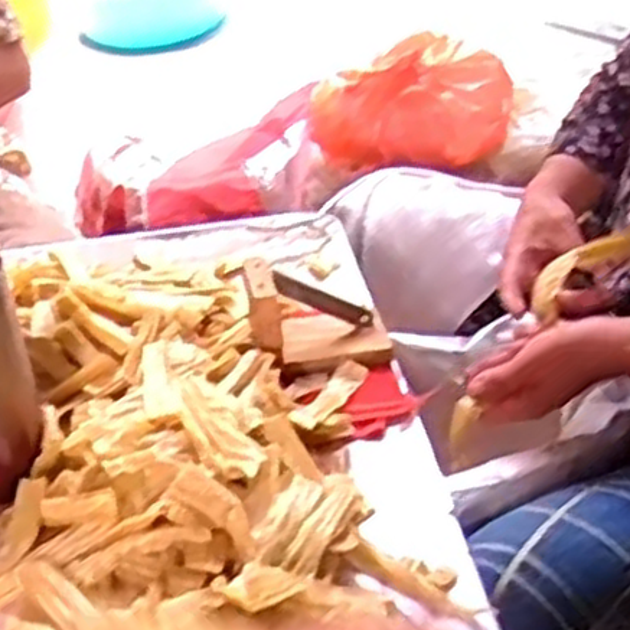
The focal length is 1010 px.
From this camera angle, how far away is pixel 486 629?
1.957 feet

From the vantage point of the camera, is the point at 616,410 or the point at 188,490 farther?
the point at 616,410

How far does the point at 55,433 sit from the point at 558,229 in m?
0.450

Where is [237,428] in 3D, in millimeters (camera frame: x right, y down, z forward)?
(-52, 76, 668)

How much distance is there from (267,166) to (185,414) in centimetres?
70.7

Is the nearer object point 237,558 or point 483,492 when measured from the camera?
point 237,558

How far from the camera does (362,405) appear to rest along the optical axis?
0.748 m

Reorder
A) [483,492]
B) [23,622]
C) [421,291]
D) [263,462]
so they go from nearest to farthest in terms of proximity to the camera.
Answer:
1. [23,622]
2. [263,462]
3. [483,492]
4. [421,291]

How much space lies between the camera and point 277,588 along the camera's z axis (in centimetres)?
57.6

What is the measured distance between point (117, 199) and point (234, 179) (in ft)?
0.519

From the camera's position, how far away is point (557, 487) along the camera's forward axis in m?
0.757

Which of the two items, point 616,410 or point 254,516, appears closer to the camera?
point 254,516

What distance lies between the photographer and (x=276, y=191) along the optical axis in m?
1.322

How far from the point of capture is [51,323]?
0.770m

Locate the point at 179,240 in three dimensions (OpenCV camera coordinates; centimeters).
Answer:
(-13.1, -7.2, 96.2)

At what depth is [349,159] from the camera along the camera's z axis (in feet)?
4.001

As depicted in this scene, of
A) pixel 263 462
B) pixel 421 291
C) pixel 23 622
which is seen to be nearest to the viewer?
pixel 23 622

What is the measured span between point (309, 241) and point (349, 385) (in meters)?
0.234

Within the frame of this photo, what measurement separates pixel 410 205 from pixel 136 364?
0.411 metres

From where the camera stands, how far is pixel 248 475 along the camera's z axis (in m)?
0.642

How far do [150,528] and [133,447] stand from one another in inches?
2.79

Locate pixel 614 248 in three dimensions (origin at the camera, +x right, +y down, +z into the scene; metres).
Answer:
(0.244, -0.054, 0.844)

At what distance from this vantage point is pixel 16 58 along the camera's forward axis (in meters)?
1.086
